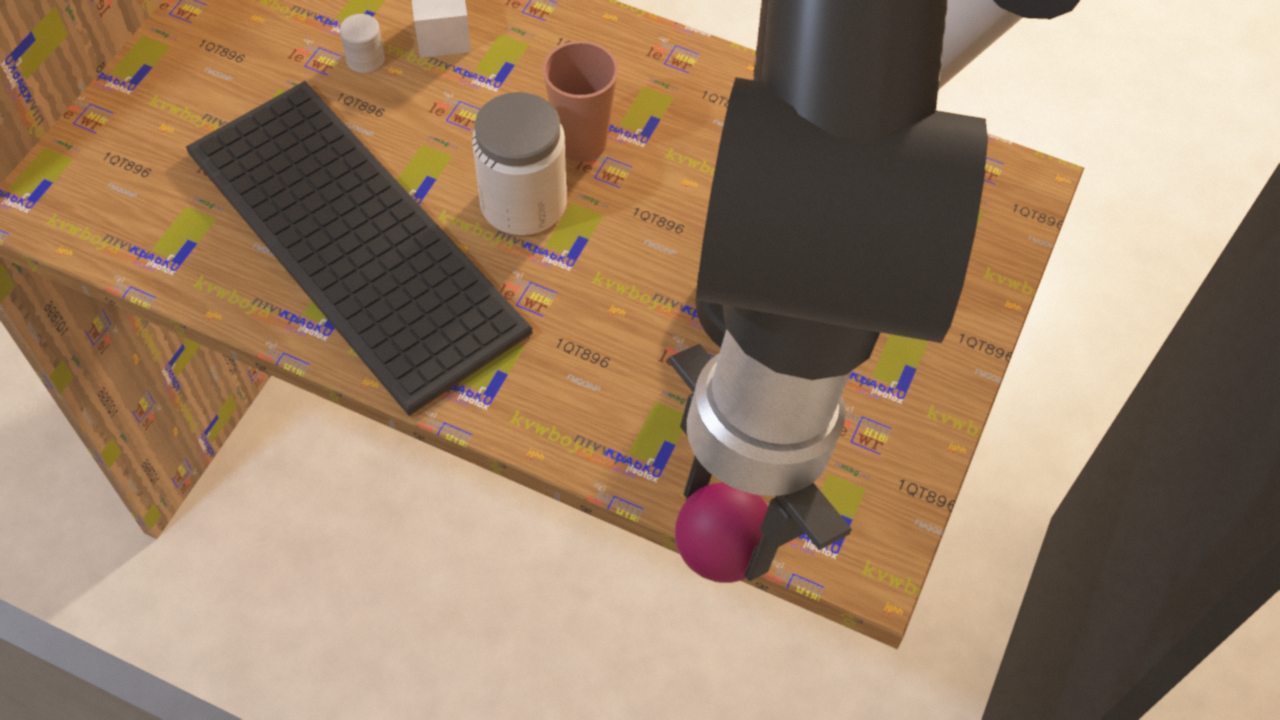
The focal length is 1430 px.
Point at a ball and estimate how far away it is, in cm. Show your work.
Position in the image: (719, 531)
Edge pixels: (678, 517), (755, 545)
Span in the image = √((755 − 678)² + (545 − 517)²) = 82 px
True span ≈ 4.6 cm
Distance = focal length × true span / span in the image = 1430 × 4.6 / 82 = 80.2 cm
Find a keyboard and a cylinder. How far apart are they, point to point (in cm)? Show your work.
Keyboard: pixel (360, 246), depth ≈ 126.4 cm
Cylinder: pixel (362, 43), depth ≈ 135.1 cm
Difference in the image plane ≈ 20.0 cm
Depth difference = 135.1 − 126.4 = 8.7 cm
Distance = √(difference in the image plane² + depth difference²) = √(20.0² + 8.7²) = 21.8 cm
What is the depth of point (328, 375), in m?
1.212
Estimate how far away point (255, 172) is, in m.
1.300
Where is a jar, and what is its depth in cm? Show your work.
Position in the image: (520, 163)
Edge pixels: (512, 92), (529, 233)
Span in the image = √((529 − 512)² + (233 − 92)²) = 142 px
True span ≈ 12.7 cm
Distance = focal length × true span / span in the image = 1430 × 12.7 / 142 = 127.9 cm
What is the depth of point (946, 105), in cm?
226.3
